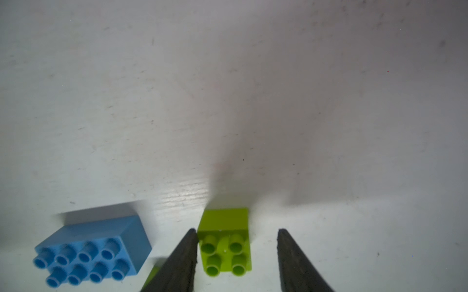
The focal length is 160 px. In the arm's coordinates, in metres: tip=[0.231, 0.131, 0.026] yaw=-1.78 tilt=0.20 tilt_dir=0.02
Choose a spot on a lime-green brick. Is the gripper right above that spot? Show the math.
Lime-green brick: at (223, 227)
Going straight down, the gripper lands at: (234, 238)
Error right in the picture ≈ -0.006 m
Error up in the picture ≈ 0.009 m
Picture right, in the arm's axes = (cos(yaw), sin(yaw)) = (cos(-1.78), sin(-1.78)) = (-0.208, -0.978)
Picture up, in the arm's axes = (-sin(yaw), cos(yaw)) = (0.978, -0.208)
Move = error right * picture right + error up * picture up = -0.006 * (-0.208, -0.978) + 0.009 * (0.978, -0.208) = (0.010, 0.004) m
Target = tip + move = (0.231, 0.131) + (0.010, 0.004) = (0.241, 0.135) m
Distance to move = sqrt(0.010^2 + 0.004^2) = 0.011 m
Lined up (within 0.02 m)? 0.011 < 0.02, so yes
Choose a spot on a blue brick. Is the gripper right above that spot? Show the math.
Blue brick: at (96, 250)
Going straight down, the gripper lands at: (234, 238)
Error right in the picture ≈ -0.088 m
Error up in the picture ≈ -0.014 m
Picture right, in the arm's axes = (cos(yaw), sin(yaw)) = (cos(-1.78), sin(-1.78)) = (-0.208, -0.978)
Picture up, in the arm's axes = (-sin(yaw), cos(yaw)) = (0.978, -0.208)
Move = error right * picture right + error up * picture up = -0.088 * (-0.208, -0.978) + (-0.014) * (0.978, -0.208) = (0.005, 0.089) m
Target = tip + move = (0.231, 0.131) + (0.005, 0.089) = (0.236, 0.220) m
Distance to move = sqrt(0.005^2 + 0.089^2) = 0.089 m
Lined up (within 0.02 m)? 0.089 >= 0.02, so no
